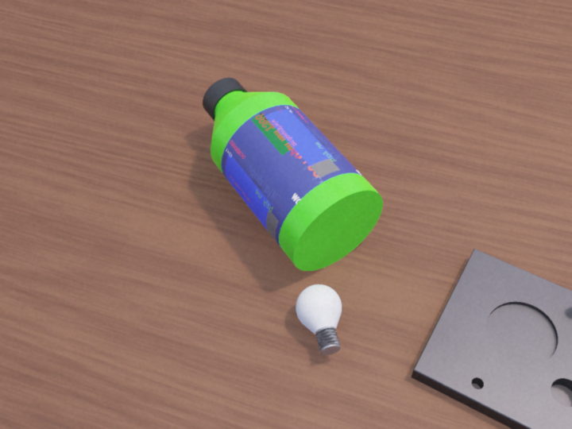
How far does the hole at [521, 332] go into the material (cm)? 0.3
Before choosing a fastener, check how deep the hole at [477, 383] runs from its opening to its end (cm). 0.9
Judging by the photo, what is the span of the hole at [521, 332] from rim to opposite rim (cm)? 3.9
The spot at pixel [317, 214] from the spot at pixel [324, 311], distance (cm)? 5.4
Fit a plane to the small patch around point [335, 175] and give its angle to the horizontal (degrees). 14
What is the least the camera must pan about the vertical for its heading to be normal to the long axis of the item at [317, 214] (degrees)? 57
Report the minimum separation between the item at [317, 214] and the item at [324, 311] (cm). 1.3
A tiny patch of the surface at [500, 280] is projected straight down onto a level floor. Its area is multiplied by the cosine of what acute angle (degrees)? 0
